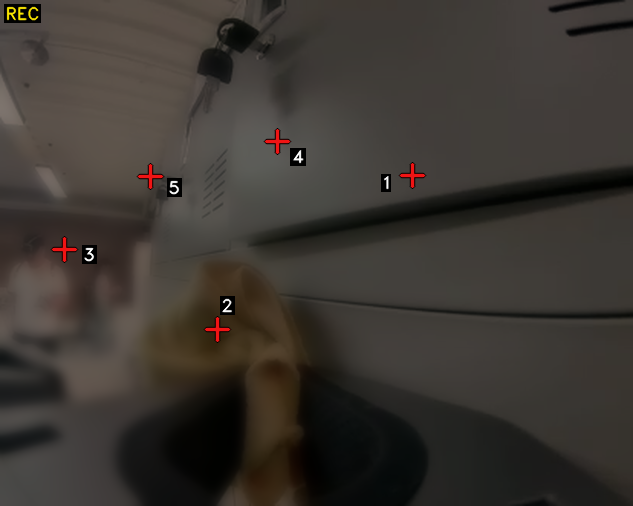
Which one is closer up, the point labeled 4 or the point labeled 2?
The point labeled 2.
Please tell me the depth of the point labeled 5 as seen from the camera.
310.7 cm.
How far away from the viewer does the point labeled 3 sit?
293.0 cm.
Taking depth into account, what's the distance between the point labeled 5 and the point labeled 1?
427.7 cm.
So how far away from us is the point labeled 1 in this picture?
7.2 cm.
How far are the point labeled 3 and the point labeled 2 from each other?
558.5 cm.
